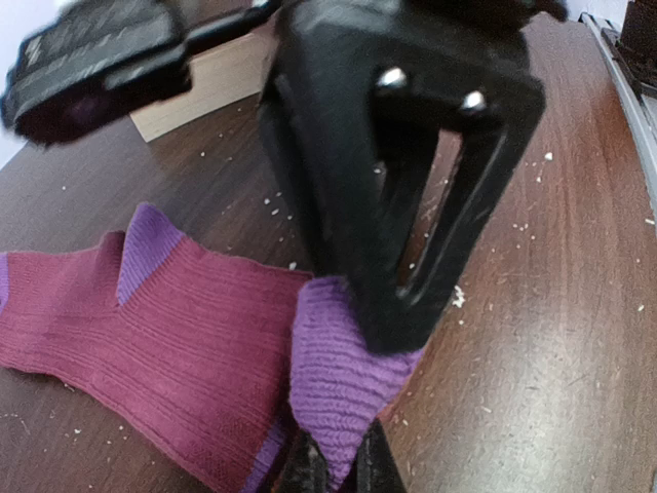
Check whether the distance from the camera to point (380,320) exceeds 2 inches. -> yep
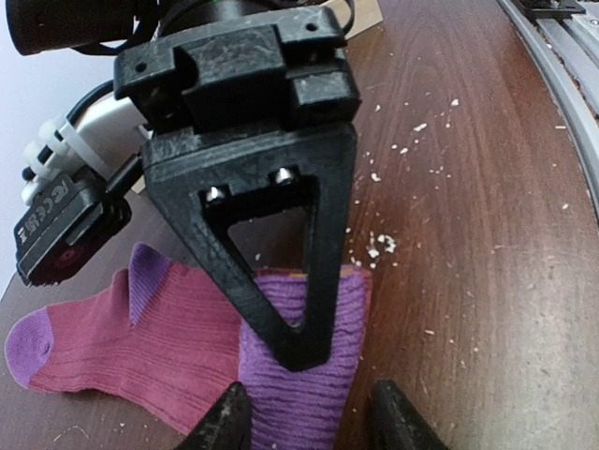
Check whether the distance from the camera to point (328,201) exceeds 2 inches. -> yep
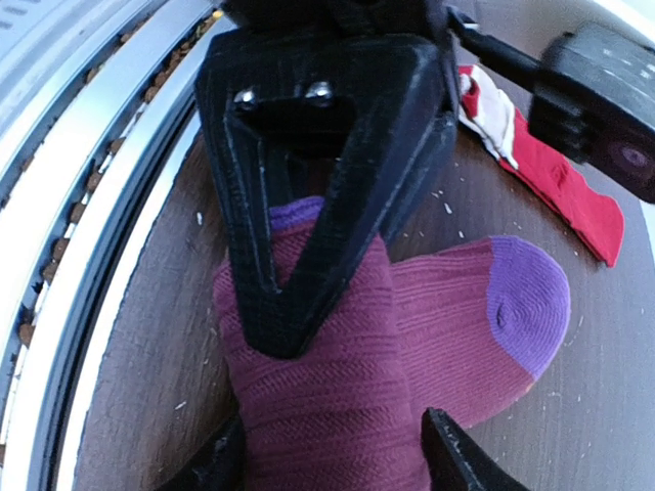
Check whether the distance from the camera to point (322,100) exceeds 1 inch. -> yep
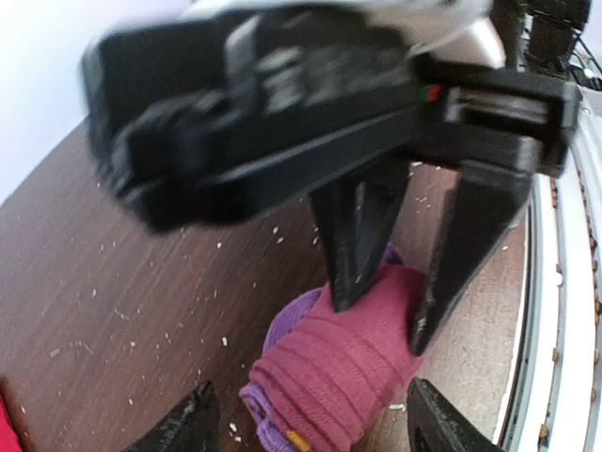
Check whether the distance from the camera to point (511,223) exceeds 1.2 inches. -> yep
